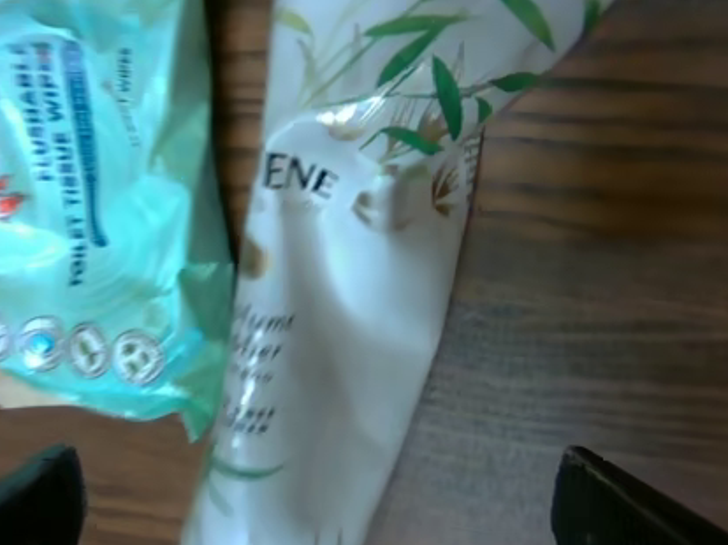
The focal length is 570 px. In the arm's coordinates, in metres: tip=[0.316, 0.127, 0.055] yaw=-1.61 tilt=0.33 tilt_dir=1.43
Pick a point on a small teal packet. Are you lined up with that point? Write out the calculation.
Small teal packet: pixel (58, 36)
Going straight down, the gripper lands at: (396, 313)
Error right in the image ≈ -0.078 m
Error up in the image ≈ 0.067 m
Image right, in the arm's axes = (cos(yaw), sin(yaw)) = (cos(-1.61), sin(-1.61)) = (-0.039, -0.999)
Image up, in the arm's axes = (-sin(yaw), cos(yaw)) = (0.999, -0.039)
Move = error right × image right + error up × image up = -0.078 × (-0.039, -0.999) + 0.067 × (0.999, -0.039) = (0.070, 0.075) m
Target = tip + move = (0.316, 0.127) + (0.070, 0.075) = (0.386, 0.202) m
Length of the move = √(0.070² + 0.075²) = 0.103 m
Lined up (within 0.02 m)? 0.103 ≥ 0.02, so no
